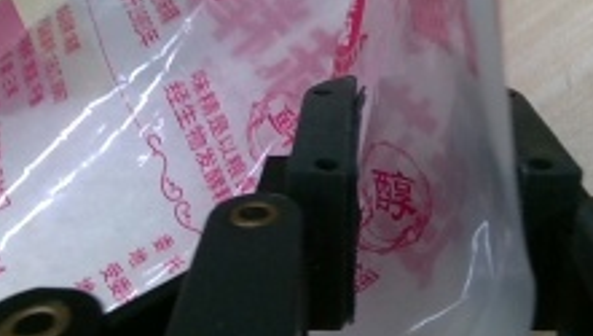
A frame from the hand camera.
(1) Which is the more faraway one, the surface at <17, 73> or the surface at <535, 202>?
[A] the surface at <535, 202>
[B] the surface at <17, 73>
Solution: [B] the surface at <17, 73>
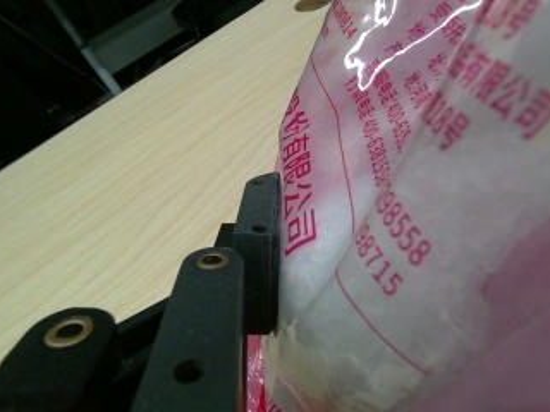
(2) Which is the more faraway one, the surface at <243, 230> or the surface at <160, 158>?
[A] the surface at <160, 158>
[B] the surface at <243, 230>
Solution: [A] the surface at <160, 158>
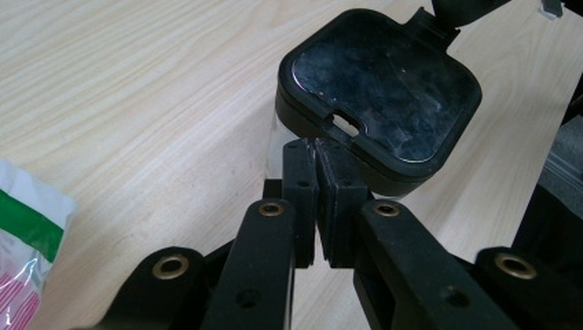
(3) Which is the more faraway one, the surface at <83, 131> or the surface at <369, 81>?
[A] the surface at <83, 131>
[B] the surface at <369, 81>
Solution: [A] the surface at <83, 131>
